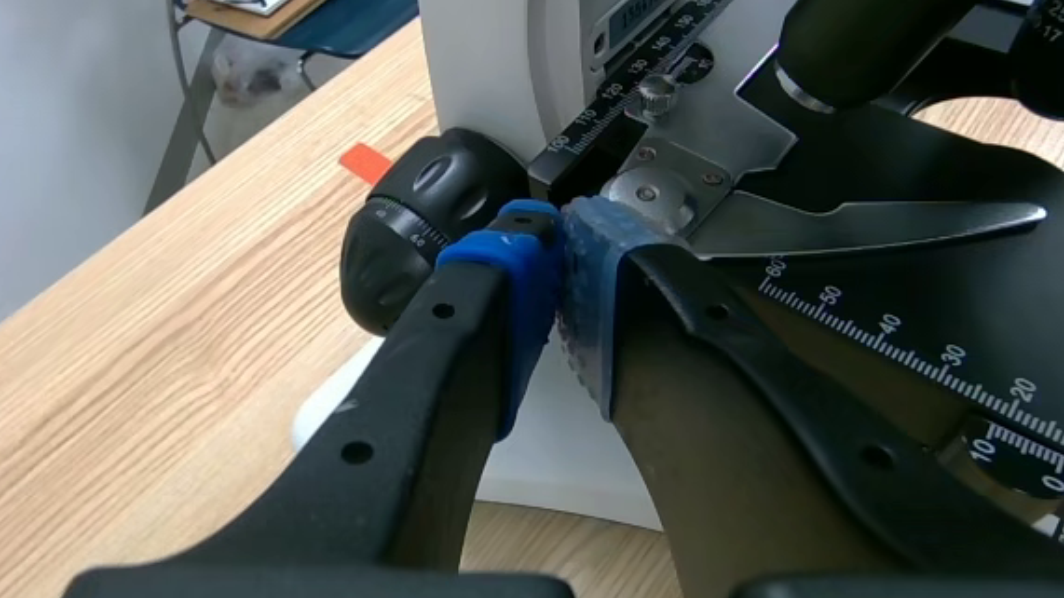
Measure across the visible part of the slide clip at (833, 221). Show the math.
Actual size ≈ 5.8 cm
Edge pixels: (697, 226), (1045, 214)
Size in pixels = √((1045 - 697)² + (226 - 214)²) = 348 px
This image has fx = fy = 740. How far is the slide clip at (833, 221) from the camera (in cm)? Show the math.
Depth = focal length × actual size / size in pixels = 740 × 5.8 / 348 = 12.3 cm
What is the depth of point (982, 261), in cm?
12.1
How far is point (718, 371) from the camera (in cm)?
8.4
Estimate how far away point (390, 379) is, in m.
0.08
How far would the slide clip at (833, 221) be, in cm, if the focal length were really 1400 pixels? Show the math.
Depth = focal length × actual size / size in pixels = 1400 × 5.8 / 348 = 23.3 cm
